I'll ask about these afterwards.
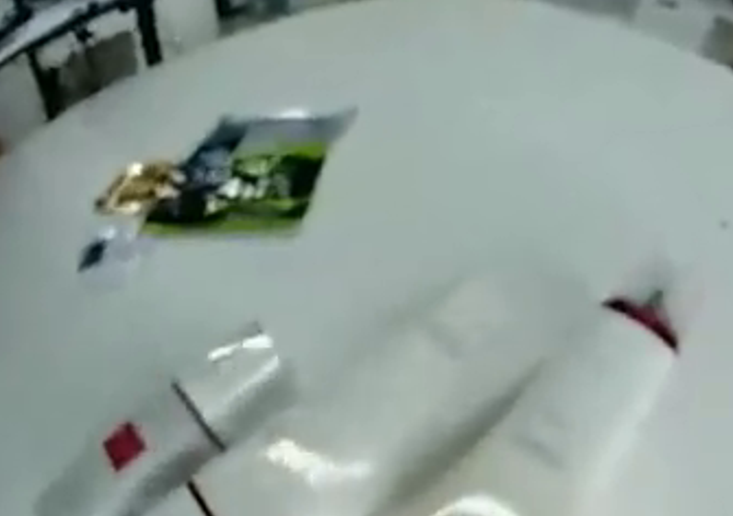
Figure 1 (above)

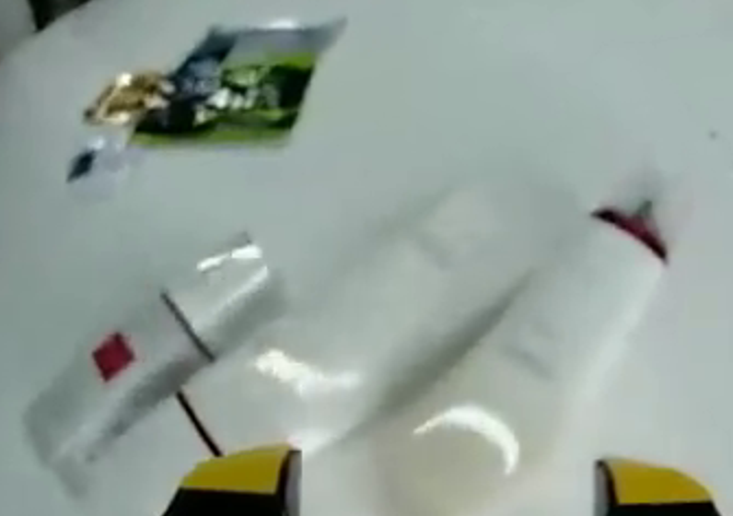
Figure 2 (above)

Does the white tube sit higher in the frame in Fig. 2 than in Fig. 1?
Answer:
yes
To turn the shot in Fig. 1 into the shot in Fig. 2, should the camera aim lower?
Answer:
yes
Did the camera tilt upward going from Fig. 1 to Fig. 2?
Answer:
no
